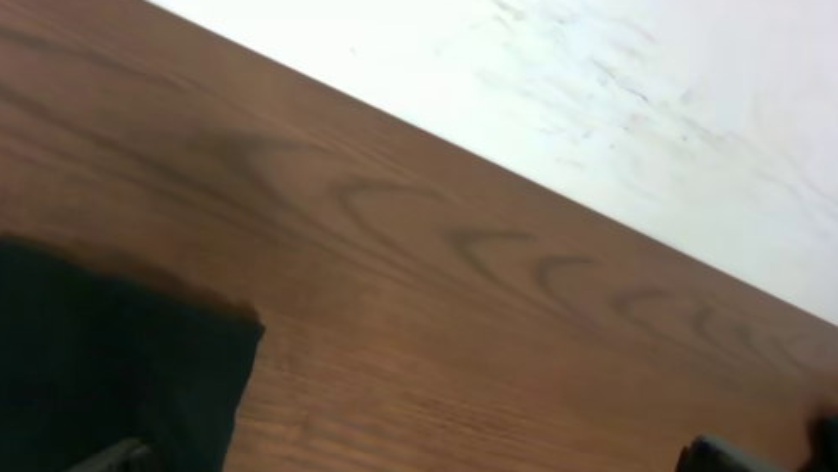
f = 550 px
How far must you still advance to be level with the dark cloth at pixel column 53, row 364 (centimetres)?
=> 15.0
Need to know: does aligning with the dark cloth at pixel column 53, row 364 require a leftward move of the jaws?
=> Yes
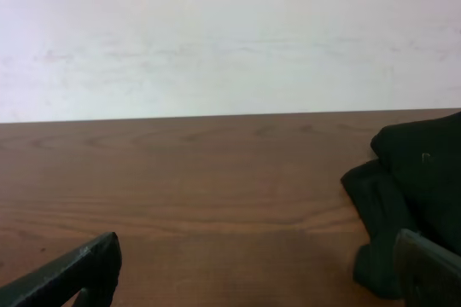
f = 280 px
How far must you still advance to be level with the dark garment at pixel column 446, row 187 (centimetres)?
=> 17.4
Need to know: does aligning with the dark garment at pixel column 446, row 187 require a leftward move of the jaws?
=> No
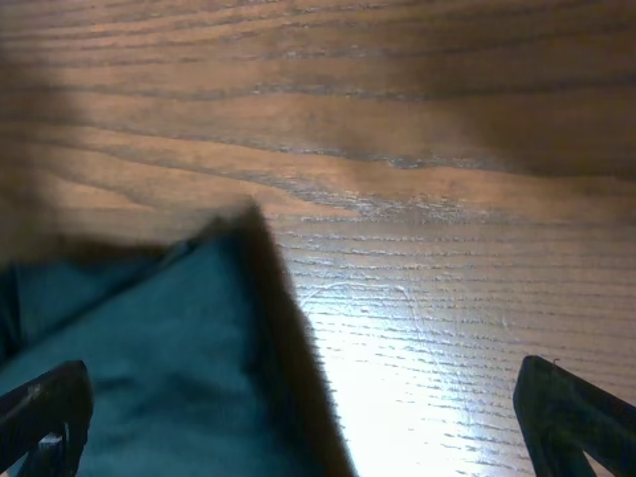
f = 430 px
How far must you still advance to be level with the fabric at pixel column 158, row 318 (centimetres)?
=> 9.6
Need to know: does aligning with the fabric at pixel column 158, row 318 require a leftward move of the jaws?
=> Yes
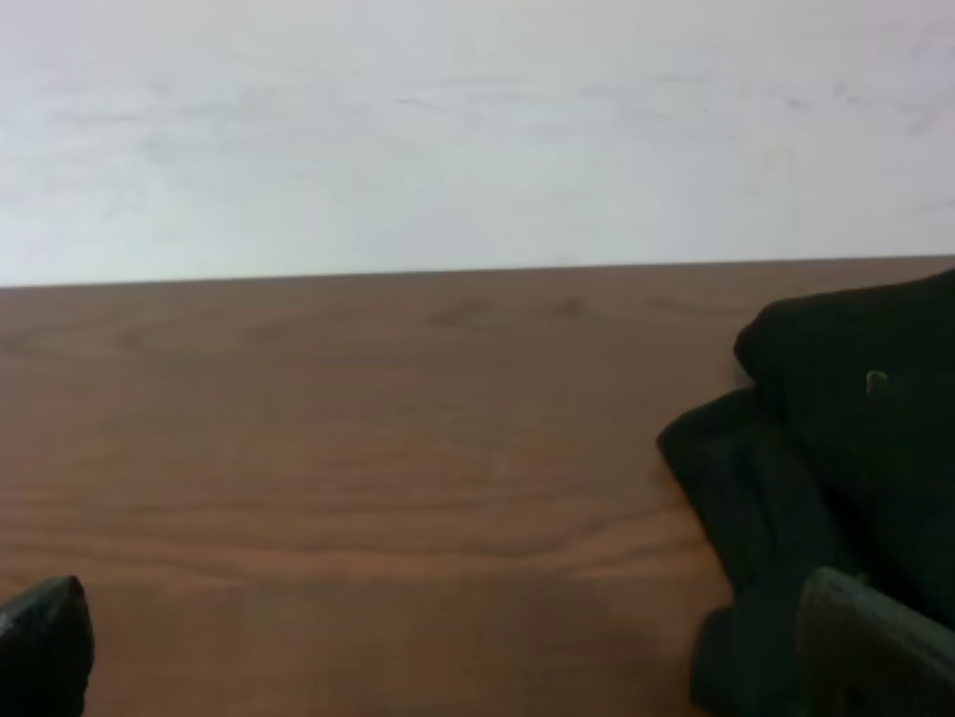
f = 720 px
How far must you still advance to be level with the dark cloth at pixel column 920, row 459 (centimetres)?
=> 17.5
Need to know: does aligning with the dark cloth at pixel column 920, row 459 require a leftward move of the jaws?
=> No
